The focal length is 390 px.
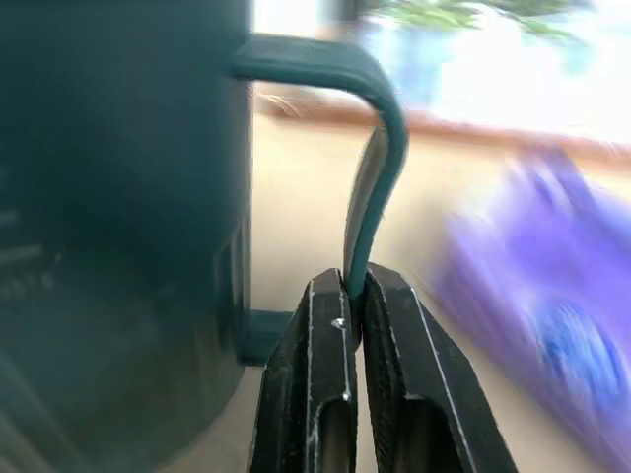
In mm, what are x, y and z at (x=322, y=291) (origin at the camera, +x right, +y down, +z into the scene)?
(2, 11, 77)

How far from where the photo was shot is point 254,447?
5.7 centimetres

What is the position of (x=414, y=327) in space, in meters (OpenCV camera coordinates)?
(0.018, 0.016, 0.068)

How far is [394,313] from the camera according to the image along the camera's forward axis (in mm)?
71

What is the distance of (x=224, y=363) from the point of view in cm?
9.9

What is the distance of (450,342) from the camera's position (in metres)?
0.067

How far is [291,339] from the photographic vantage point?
0.068 m

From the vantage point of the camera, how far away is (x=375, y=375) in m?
0.071

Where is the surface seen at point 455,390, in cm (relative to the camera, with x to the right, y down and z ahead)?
(2.2, 2.4, 6.0)

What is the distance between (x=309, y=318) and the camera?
0.234 feet

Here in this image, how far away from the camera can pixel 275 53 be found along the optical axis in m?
0.064

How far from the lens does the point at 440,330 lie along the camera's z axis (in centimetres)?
6.9
